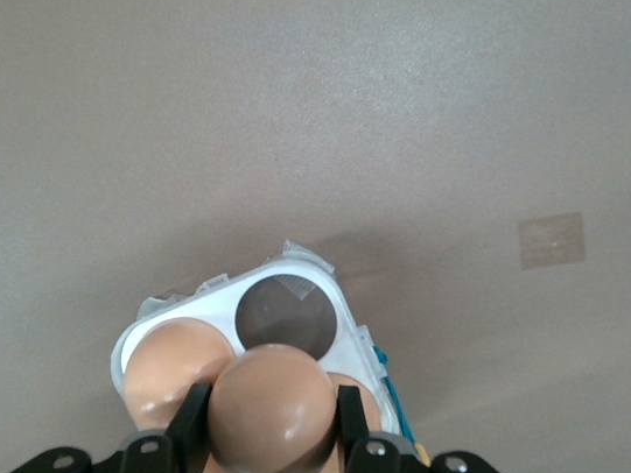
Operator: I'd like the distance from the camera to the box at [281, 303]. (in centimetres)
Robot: Looks like 19.2 centimetres.
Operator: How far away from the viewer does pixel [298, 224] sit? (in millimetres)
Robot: Depth: 211 millimetres.
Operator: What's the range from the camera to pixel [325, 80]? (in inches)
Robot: 8.0 inches from the camera.
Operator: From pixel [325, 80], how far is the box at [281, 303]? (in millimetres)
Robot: I'd say 101 millimetres.
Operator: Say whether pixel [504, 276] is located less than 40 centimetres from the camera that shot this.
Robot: yes
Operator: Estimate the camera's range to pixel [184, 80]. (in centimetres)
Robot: Maybe 20.4 centimetres.
